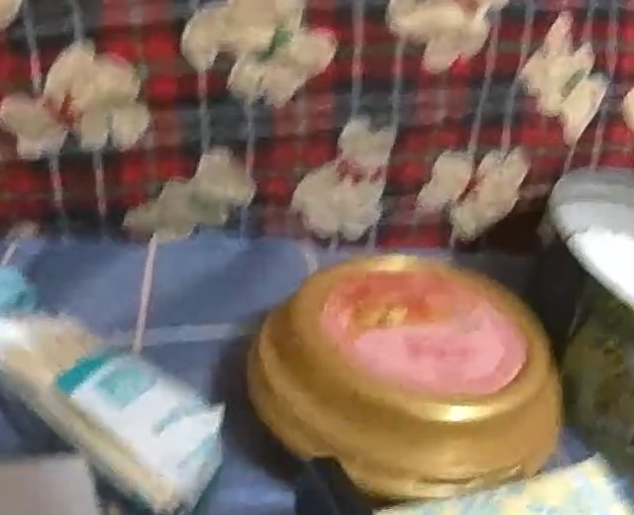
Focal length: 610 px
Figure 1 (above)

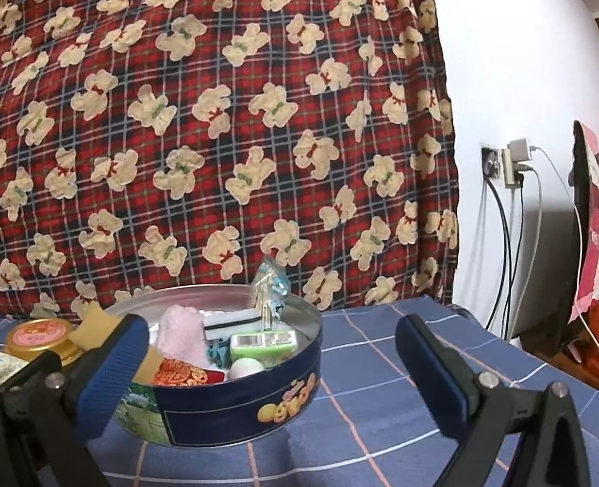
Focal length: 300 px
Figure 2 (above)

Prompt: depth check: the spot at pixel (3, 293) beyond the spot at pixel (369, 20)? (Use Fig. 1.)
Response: No

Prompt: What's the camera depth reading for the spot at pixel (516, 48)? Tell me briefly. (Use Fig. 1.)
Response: 0.34 m, roughly.

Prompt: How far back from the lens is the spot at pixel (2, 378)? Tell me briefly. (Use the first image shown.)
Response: 0.19 m or so.

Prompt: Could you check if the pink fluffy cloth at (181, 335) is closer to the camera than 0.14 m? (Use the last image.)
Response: No

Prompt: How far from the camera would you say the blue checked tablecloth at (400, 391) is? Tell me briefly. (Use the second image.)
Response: Its depth is about 0.27 m.

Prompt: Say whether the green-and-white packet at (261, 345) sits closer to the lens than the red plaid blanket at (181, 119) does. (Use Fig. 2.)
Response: Yes

